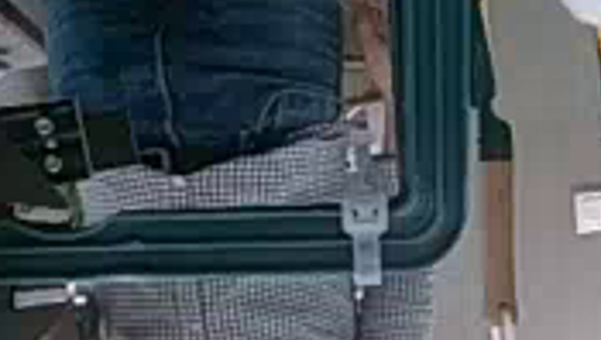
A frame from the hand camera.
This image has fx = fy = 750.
(1) The spot at x=595, y=15 vs the spot at x=547, y=163: is the first one farther from the camera? Reply YES or NO.
Solution: NO.
(2) how far away is the spot at x=568, y=97 from the camera in this shot
Solution: Depth: 214 centimetres.
(3) Looking at this photo, what's the depth of the spot at x=544, y=32?
Solution: Around 218 centimetres.
(4) Using depth, how far is the spot at x=547, y=163 from the spot at x=551, y=18?
Solution: Just about 42 centimetres.
(5) How far is the spot at x=568, y=97 located from the spot at x=544, y=32?
Solution: Around 20 centimetres, point to point.
(6) Along the viewing direction, how far away is the spot at x=530, y=214?
Solution: About 215 centimetres from the camera.
(7) Is the gap between the camera and the spot at x=551, y=18 smaller than 130 centimetres? Reply YES or NO.
Solution: NO.
